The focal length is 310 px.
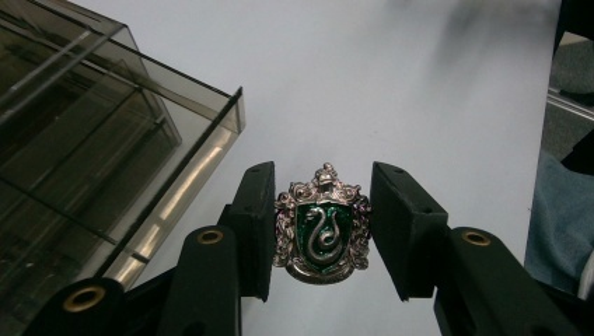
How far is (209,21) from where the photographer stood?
29.9 cm

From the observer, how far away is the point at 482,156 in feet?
0.824

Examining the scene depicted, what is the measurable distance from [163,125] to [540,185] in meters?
0.380

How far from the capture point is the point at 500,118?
27.2 centimetres

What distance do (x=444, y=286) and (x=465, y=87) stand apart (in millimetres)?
272

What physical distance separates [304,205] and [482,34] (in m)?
0.346

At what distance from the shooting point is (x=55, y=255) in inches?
6.57

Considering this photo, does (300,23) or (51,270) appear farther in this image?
(300,23)

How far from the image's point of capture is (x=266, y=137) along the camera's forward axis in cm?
24.3

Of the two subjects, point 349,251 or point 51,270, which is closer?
point 349,251

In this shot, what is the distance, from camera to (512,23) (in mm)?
336

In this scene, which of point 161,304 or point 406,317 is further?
point 406,317

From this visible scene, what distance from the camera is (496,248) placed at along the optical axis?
0.210ft

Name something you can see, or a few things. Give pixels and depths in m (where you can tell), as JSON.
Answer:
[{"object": "smoked acrylic box", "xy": [119, 161]}, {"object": "silver-and-green crest badge", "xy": [322, 226], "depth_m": 0.085}]

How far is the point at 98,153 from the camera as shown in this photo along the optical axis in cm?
16.3

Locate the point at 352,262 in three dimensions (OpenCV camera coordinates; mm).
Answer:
(16, 27, 88)

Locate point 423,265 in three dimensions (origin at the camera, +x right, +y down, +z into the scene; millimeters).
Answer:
(30, 23, 72)

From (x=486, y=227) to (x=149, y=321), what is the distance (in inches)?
9.22
